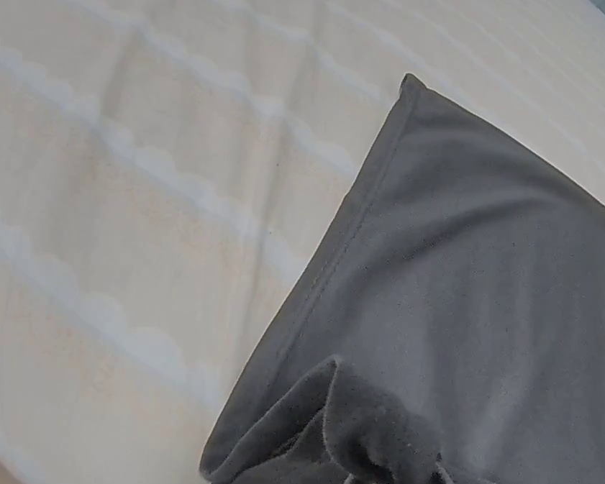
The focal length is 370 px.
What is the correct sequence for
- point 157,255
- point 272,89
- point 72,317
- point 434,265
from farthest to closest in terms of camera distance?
point 272,89, point 434,265, point 157,255, point 72,317

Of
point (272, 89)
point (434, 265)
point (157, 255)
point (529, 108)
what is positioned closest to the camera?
point (157, 255)

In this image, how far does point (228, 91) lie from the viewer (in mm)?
234

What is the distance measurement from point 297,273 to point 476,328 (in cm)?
10.7

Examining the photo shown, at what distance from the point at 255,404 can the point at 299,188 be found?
0.12 metres

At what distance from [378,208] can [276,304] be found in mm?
85

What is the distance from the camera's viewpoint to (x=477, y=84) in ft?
1.05

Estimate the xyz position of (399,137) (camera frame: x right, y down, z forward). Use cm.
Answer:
(6.5, -7.4, 25.0)

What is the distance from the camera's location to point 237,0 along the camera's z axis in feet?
0.93

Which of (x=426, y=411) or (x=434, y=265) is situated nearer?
(x=426, y=411)

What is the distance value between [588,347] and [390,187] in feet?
0.61

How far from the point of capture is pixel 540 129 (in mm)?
317

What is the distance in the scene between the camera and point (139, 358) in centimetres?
15.7

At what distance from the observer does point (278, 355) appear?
6.58 inches

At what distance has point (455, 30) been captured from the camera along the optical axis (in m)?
0.36

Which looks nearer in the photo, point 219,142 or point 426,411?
point 426,411

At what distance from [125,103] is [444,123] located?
21.9cm

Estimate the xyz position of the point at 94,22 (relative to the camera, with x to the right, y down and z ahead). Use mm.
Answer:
(-152, -152, 237)

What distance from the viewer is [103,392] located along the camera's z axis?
147 millimetres

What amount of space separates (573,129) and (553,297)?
0.809 ft

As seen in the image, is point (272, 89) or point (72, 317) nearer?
point (72, 317)

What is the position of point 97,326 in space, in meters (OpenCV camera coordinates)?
(-0.091, 0.035, 0.158)

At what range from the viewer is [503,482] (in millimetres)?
154
